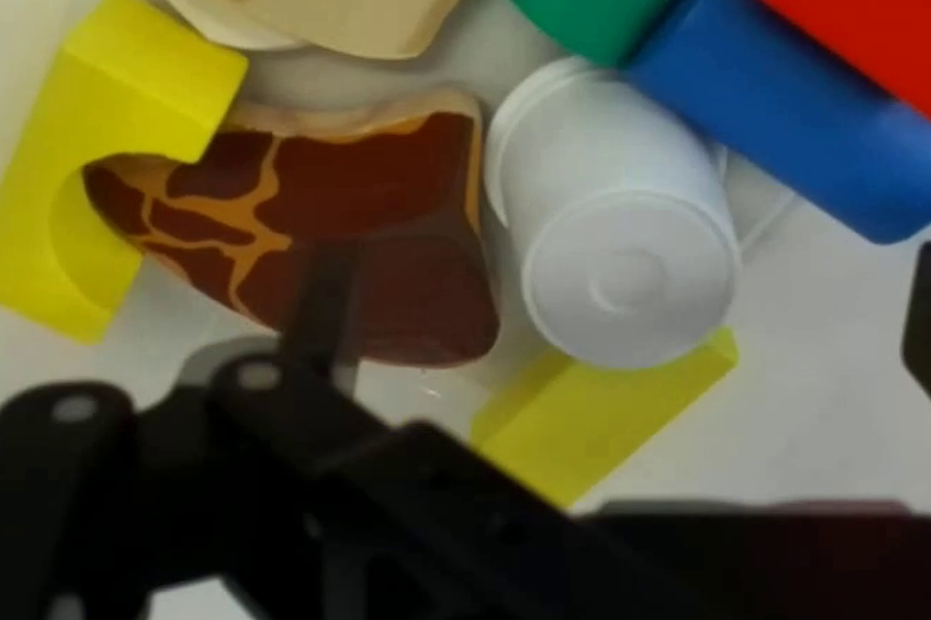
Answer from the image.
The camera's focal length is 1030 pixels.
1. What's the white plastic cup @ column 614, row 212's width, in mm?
39 mm
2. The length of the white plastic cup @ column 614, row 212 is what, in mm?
60 mm
